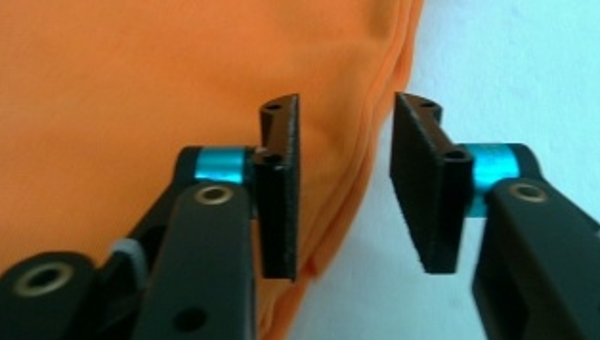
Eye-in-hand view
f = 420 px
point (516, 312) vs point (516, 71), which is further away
point (516, 71)
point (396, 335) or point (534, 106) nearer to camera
point (396, 335)
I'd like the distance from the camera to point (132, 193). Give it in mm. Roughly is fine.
128
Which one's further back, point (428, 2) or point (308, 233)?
point (428, 2)
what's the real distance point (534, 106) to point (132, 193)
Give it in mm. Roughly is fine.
146
